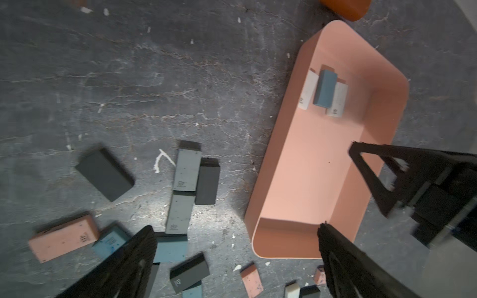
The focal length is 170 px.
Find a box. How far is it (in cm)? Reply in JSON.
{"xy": [304, 167], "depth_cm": 24.7}
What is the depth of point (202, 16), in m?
0.168
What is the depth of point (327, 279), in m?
0.089
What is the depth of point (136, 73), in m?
0.158
